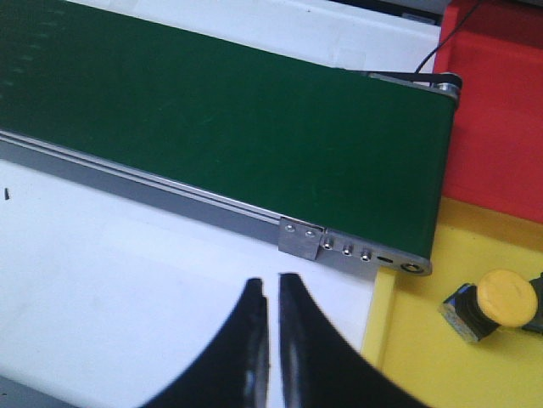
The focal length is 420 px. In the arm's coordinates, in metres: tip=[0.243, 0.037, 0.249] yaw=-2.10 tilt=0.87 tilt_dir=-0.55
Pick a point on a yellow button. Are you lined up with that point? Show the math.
Yellow button: pixel (506, 297)
Going straight down, the gripper lands at: (272, 388)
Gap right in the picture: about 0.155 m
Gap up in the picture: about 0.046 m
Picture right, in the arm's axes = (cos(yaw), sin(yaw)) = (cos(-2.10), sin(-2.10)) = (-0.505, -0.863)
Picture up, in the arm's axes = (-sin(yaw), cos(yaw)) = (0.863, -0.505)
Move = gap right * picture right + gap up * picture up = 0.155 * (-0.505, -0.863) + 0.046 * (0.863, -0.505) = (-0.039, -0.157) m
Goal = tip + move = (0.243, 0.037) + (-0.039, -0.157) = (0.204, -0.120) m
Distance to move = sqrt((-0.039)^2 + (-0.157)^2) = 0.162 m
Lined up (within 0.02 m)? 0.162 >= 0.02, so no
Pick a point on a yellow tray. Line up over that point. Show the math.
Yellow tray: pixel (411, 344)
Going straight down, the gripper lands at: (272, 388)
Gap right in the picture: about 0.112 m
Gap up in the picture: about 0.030 m
Picture right, in the arm's axes = (cos(yaw), sin(yaw)) = (cos(-2.10), sin(-2.10)) = (-0.505, -0.863)
Picture up, in the arm's axes = (-sin(yaw), cos(yaw)) = (0.863, -0.505)
Move = gap right * picture right + gap up * picture up = 0.112 * (-0.505, -0.863) + 0.030 * (0.863, -0.505) = (-0.031, -0.112) m
Goal = tip + move = (0.243, 0.037) + (-0.031, -0.112) = (0.212, -0.075) m
Distance to move = sqrt((-0.031)^2 + (-0.112)^2) = 0.116 m
Lined up already (within 0.02 m)? 0.116 >= 0.02, so no
